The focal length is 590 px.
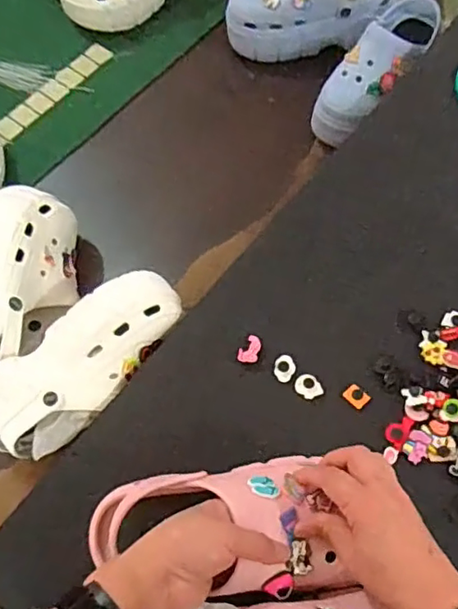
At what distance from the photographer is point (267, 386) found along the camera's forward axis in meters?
0.601

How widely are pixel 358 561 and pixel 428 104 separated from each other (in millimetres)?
573

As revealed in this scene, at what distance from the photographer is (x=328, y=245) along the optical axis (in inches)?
25.74

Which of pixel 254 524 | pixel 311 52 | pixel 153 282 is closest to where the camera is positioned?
pixel 254 524

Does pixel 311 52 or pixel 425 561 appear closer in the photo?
pixel 425 561

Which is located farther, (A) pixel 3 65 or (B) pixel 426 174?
(A) pixel 3 65

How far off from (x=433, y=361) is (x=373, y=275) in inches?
4.51

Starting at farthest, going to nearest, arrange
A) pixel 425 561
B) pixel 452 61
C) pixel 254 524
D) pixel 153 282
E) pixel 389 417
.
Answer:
pixel 452 61 → pixel 153 282 → pixel 389 417 → pixel 254 524 → pixel 425 561

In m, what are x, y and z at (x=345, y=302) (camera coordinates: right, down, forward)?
(0.124, 0.000, 0.625)

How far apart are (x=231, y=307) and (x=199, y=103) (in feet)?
1.352

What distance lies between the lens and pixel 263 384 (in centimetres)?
60.2

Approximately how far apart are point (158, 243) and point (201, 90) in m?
0.250

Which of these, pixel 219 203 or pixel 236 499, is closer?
pixel 236 499

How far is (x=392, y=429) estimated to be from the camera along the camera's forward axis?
0.559 metres

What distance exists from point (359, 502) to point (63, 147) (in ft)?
2.295

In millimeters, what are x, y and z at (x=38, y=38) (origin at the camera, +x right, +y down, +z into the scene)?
(-281, -393, 990)

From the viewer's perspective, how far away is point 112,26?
973 mm

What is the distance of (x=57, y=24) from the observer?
0.992m

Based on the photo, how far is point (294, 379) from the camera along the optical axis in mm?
599

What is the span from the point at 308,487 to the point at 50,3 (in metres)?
0.872

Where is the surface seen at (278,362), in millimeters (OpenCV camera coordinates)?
(52, 61, 606)

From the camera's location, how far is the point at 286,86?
0.915 m

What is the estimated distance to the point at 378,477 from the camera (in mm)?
421
